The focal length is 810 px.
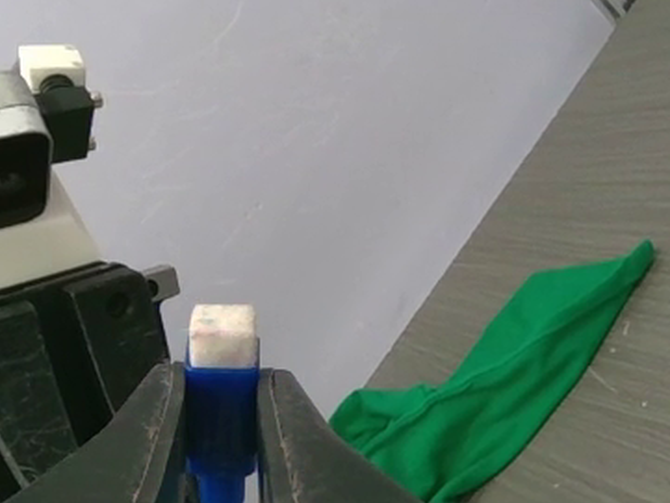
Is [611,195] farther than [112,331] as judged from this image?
Yes

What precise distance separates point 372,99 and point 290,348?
257 mm

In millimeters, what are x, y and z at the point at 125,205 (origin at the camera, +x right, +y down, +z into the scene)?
(-190, -42, 709)

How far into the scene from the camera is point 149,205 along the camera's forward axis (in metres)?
0.72

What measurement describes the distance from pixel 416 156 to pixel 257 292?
0.706 feet

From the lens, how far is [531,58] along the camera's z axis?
0.88m

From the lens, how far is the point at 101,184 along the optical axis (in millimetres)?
699

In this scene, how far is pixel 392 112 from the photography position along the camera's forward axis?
0.82 m

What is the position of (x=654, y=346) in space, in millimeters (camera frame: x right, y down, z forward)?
(199, 61, 533)

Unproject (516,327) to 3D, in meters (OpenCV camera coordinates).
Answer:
(0.131, 0.057, 0.609)

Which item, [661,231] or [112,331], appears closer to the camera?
[112,331]

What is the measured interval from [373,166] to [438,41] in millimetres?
143

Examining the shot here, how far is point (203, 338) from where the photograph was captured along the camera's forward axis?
0.13 m

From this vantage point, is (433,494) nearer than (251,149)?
Yes

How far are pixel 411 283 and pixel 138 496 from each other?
29.92 inches

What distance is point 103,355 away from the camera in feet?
0.69

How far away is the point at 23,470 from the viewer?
0.629ft

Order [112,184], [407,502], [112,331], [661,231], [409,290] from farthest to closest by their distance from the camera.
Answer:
[409,290]
[112,184]
[661,231]
[112,331]
[407,502]

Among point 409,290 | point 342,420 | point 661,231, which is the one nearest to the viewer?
point 661,231

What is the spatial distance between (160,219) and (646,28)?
485 mm

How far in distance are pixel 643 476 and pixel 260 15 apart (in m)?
0.51

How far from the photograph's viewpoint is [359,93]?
31.51 inches

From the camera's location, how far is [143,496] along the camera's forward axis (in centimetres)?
8.5
